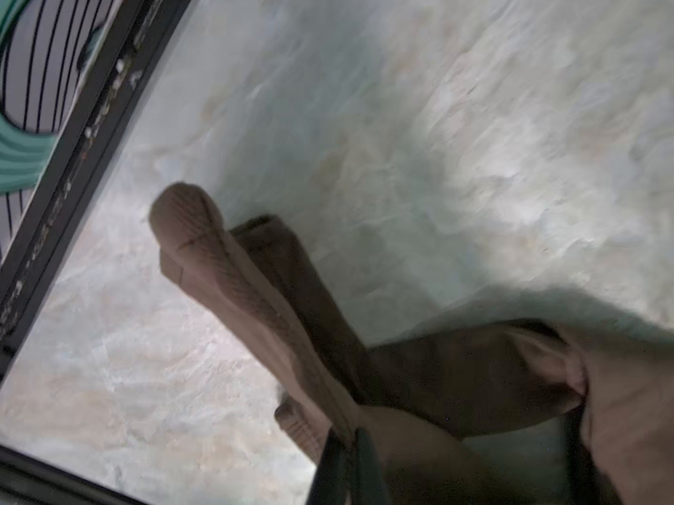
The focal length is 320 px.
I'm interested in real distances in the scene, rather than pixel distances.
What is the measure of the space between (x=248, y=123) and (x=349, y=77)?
0.06 m

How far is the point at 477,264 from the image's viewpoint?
231 millimetres

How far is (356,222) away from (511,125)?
0.11 m

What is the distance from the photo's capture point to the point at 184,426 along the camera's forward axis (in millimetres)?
278

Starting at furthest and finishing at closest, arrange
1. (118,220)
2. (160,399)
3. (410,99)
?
(160,399)
(118,220)
(410,99)

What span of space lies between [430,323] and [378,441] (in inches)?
3.39

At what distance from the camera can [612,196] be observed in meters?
0.21

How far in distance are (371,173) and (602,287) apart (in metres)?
0.20

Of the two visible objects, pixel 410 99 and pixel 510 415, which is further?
pixel 510 415

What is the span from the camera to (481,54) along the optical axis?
18.3cm

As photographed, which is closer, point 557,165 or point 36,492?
point 557,165

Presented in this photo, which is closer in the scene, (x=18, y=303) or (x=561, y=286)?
(x=561, y=286)

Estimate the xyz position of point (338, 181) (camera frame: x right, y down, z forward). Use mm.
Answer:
(1, -42, 207)

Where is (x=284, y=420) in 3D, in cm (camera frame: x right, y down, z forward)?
(-4.3, 13.0, 26.8)

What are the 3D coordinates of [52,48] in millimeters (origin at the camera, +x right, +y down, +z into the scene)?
(-163, -110, 191)

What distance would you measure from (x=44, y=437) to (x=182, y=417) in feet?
0.39

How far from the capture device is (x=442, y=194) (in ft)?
0.69

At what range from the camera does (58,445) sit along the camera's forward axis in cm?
28.2

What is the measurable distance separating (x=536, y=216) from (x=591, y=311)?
0.313 ft

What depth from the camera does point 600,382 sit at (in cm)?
24.6

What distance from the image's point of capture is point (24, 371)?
253mm

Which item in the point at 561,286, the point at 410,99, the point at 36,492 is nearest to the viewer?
the point at 410,99

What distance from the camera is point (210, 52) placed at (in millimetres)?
179
